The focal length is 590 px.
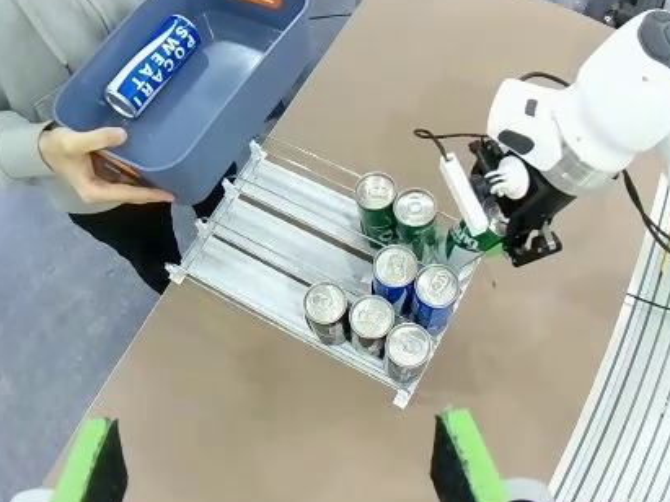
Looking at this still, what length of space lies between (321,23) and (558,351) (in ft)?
6.00

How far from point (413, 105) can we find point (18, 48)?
591mm

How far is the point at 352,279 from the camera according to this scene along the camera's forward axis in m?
0.81

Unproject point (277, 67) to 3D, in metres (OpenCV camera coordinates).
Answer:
(-0.064, -0.213, 0.657)

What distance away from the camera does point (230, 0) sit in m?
0.70

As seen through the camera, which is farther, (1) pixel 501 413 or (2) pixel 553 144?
(1) pixel 501 413

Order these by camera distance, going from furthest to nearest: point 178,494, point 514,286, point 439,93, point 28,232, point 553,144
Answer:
point 28,232, point 439,93, point 514,286, point 178,494, point 553,144

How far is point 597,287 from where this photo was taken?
2.580ft

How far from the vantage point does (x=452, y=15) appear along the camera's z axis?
3.227 feet

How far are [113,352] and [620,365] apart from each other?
1436 mm

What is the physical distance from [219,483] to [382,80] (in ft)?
2.17

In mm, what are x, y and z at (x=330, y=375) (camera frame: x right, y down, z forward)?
(-5, 165, 765)

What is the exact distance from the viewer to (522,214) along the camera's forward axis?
1.801 ft

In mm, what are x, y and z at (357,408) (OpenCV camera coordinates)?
(32, 204, 746)

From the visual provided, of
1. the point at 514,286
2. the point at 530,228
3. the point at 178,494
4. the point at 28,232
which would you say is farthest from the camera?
the point at 28,232

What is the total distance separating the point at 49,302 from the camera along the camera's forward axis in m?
1.79

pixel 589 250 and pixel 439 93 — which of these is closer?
pixel 589 250

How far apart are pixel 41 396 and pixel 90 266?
1.525ft

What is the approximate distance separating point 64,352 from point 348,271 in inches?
51.08

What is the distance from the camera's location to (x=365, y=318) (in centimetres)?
66.1

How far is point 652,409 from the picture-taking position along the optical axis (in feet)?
2.76

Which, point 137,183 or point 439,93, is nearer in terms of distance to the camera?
point 137,183

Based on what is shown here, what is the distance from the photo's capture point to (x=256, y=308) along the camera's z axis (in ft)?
2.62
